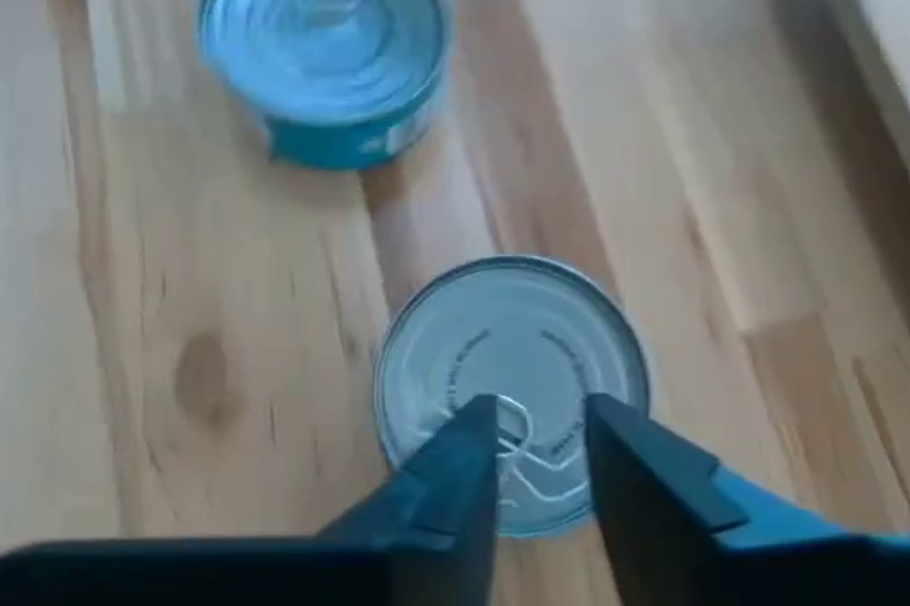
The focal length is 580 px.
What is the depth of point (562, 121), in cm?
24.2
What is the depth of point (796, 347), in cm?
23.2
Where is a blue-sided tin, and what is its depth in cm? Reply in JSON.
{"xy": [329, 62], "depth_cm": 19.5}
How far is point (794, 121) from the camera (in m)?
0.264
